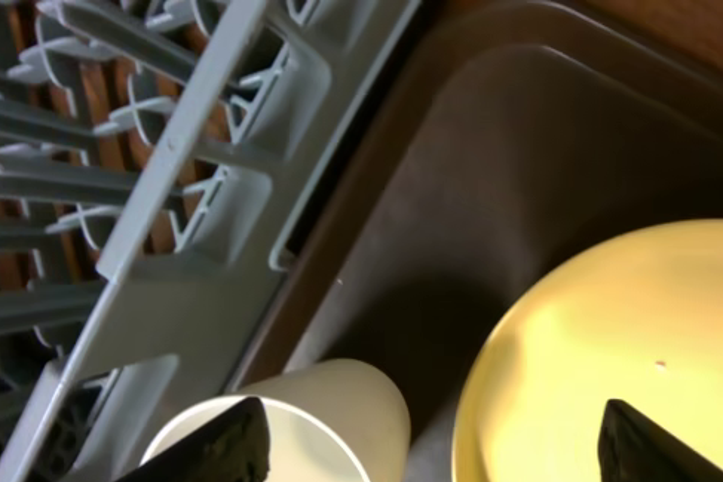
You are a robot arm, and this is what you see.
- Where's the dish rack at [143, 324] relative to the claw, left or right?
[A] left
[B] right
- A
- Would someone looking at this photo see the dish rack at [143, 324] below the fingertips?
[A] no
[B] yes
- A
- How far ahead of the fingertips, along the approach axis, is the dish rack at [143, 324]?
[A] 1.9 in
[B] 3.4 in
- A
